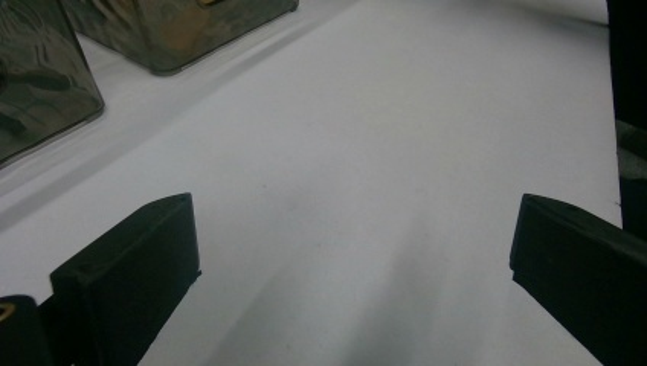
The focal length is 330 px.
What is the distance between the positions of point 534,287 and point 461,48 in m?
0.26

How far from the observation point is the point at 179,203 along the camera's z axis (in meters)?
0.08

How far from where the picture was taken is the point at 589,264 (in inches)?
2.42

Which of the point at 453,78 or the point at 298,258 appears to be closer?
the point at 298,258

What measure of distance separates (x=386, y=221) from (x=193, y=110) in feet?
0.41

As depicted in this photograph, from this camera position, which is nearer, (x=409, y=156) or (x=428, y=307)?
(x=428, y=307)

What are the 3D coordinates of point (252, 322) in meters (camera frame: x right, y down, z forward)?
(-0.026, 0.051, 0.120)

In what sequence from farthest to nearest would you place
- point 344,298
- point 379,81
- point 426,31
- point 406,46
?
point 426,31 → point 406,46 → point 379,81 → point 344,298

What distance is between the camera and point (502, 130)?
8.46 inches

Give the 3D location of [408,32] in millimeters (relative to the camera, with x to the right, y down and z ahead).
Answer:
(74, -131, 288)

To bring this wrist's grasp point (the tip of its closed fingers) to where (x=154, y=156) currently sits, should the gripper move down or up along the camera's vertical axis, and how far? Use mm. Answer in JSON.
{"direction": "up", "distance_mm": 21}

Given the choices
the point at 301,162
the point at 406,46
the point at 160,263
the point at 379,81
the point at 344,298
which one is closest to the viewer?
the point at 160,263

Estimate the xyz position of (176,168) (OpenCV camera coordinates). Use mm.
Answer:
(-71, -7, 160)

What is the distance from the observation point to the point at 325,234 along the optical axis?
0.15 m

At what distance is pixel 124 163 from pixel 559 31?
1.342 ft

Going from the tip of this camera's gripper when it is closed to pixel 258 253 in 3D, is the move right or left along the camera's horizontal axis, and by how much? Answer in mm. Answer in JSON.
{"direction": "left", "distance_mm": 36}

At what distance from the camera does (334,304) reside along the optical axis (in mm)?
128

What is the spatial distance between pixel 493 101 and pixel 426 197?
11.6 cm

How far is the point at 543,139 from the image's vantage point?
215 millimetres

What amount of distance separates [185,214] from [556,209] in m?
0.08

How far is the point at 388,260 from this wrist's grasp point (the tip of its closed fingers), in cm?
4.4

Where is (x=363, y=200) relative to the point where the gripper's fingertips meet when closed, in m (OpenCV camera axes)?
(0.010, 0.001, 0.049)

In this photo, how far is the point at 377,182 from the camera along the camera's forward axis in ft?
0.56

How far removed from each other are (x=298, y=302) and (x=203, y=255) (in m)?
0.04

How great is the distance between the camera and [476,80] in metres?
0.25

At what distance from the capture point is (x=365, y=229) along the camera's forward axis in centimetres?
15.2

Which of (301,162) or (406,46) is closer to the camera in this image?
(301,162)
